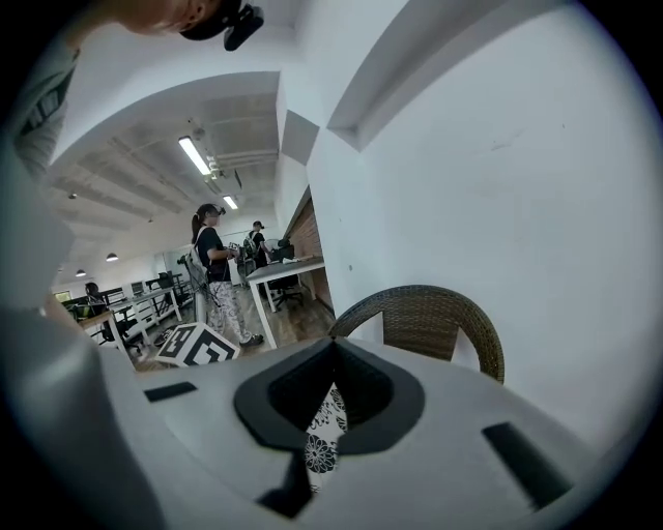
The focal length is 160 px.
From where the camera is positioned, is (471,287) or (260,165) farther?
(260,165)

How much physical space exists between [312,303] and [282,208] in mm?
2066

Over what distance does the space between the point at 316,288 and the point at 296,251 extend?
4.380ft

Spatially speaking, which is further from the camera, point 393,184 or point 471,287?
point 393,184

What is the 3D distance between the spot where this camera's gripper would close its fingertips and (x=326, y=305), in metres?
2.053

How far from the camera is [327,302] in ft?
6.506

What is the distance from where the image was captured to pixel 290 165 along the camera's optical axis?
1685mm

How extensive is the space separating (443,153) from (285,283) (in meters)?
2.633

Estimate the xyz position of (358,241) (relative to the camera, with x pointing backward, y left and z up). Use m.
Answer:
(-0.718, -0.115, 0.095)

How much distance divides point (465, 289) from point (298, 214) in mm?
2221

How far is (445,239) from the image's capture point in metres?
0.435

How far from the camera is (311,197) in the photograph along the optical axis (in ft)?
5.591

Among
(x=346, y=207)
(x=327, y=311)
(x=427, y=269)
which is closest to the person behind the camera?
(x=427, y=269)

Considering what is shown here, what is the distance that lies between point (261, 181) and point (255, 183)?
7.39 inches

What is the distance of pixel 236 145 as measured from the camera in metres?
2.204

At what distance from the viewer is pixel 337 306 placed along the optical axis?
104.1 cm

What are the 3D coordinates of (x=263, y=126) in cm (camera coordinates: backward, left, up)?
(-194.8, 114.7, 220.5)

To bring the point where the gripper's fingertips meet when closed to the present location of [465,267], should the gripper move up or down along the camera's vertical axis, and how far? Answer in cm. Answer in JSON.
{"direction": "up", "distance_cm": 3.6}

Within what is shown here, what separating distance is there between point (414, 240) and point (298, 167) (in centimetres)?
134.5

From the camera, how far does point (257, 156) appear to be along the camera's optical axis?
2323 mm

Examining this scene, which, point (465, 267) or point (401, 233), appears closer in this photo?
point (465, 267)

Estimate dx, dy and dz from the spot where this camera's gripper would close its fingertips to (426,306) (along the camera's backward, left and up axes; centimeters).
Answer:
(-36.6, -31.7, -9.8)

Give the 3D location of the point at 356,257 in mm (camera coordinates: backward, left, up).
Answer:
(-718, -105, 22)

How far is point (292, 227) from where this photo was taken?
3063 millimetres

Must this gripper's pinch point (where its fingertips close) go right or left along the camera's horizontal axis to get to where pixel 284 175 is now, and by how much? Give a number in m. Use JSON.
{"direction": "left", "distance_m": 0.763}

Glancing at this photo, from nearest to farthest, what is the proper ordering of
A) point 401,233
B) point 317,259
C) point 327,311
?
1. point 401,233
2. point 317,259
3. point 327,311

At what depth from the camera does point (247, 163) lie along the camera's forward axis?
7.868ft
